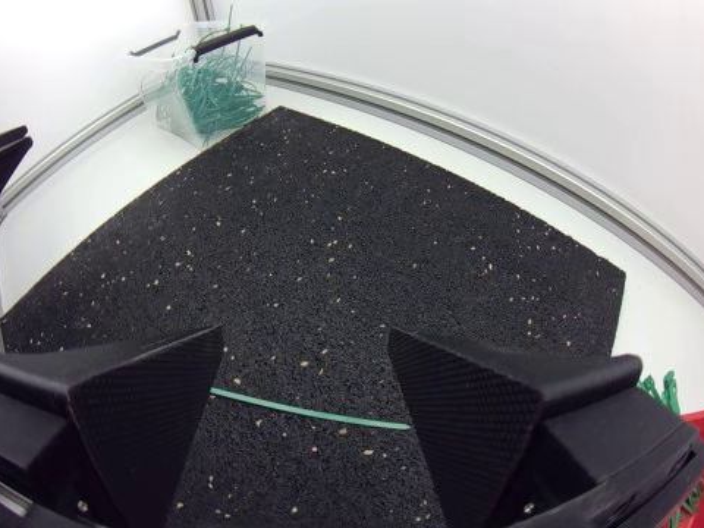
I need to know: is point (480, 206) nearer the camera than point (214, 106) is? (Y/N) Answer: Y
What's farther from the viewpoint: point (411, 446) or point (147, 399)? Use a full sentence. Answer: Depth comparison of point (411, 446) and point (147, 399): the farther is point (411, 446).
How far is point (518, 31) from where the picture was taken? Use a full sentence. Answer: Relative to the camera, point (518, 31) sits at a depth of 32.0 cm.
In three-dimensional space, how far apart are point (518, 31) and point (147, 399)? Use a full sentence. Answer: As the crow flies, point (518, 31) to point (147, 399) is 50.4 cm.
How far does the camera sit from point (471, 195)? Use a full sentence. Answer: Point (471, 195) lies at roughly 39.0 cm from the camera.
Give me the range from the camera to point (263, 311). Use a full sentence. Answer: Point (263, 311) is at a depth of 29.8 cm.
